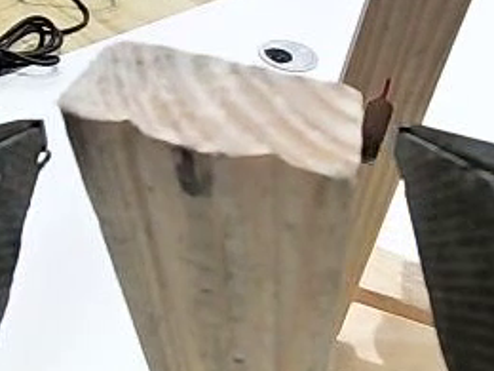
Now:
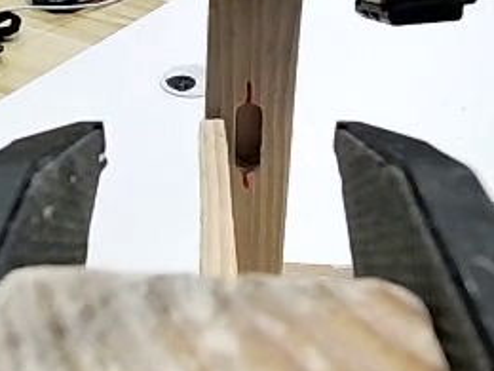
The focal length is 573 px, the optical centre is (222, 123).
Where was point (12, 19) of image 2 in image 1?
out of view
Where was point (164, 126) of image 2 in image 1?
hidden
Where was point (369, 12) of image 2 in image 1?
moved
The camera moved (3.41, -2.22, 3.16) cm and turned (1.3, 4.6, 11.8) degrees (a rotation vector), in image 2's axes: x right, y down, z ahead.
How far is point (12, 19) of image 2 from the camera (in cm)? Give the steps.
Match in image 1: out of view, so can't triangulate
Depth ~ 62.0 cm
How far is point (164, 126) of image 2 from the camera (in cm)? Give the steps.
Match in image 1: hidden, so can't triangulate
Depth ~ 47.1 cm
